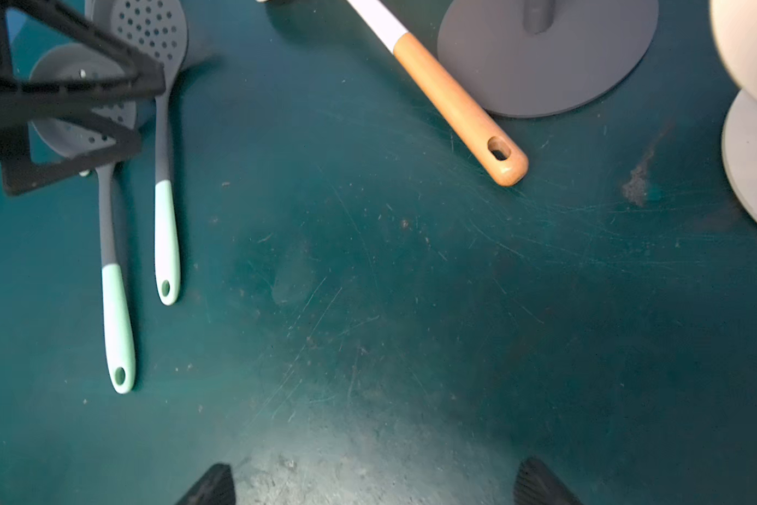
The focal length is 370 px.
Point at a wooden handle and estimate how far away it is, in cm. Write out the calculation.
Position in the image: (483, 136)
Endpoints: (397, 41), (520, 179)
Size in the image = sqrt((520 - 397)^2 + (179 - 41)^2) = 185 px
Physical size ≈ 12.5 cm
Distance from the camera = focal length * physical size / size in the image = 370 * 12.5 / 185 = 25.0 cm
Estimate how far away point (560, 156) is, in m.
0.234
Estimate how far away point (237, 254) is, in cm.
29.4
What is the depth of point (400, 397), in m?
0.224
